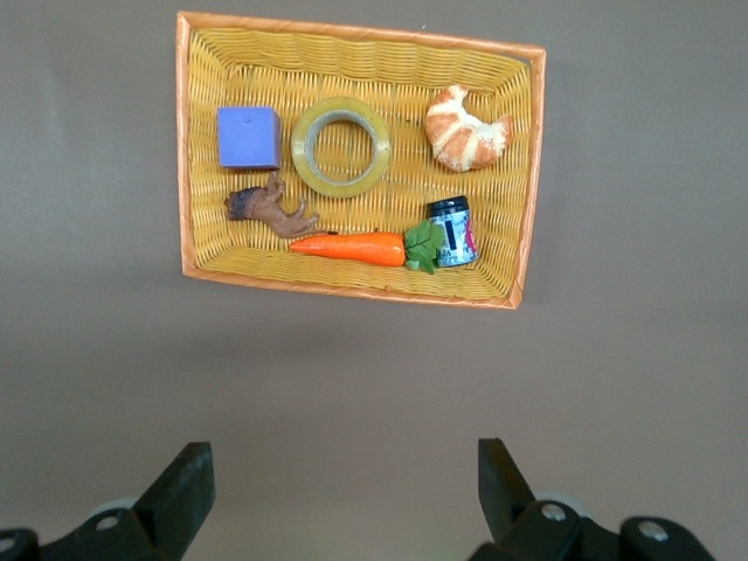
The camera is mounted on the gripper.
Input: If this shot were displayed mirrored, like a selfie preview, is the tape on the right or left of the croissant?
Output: right
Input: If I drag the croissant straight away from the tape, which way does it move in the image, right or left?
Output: right
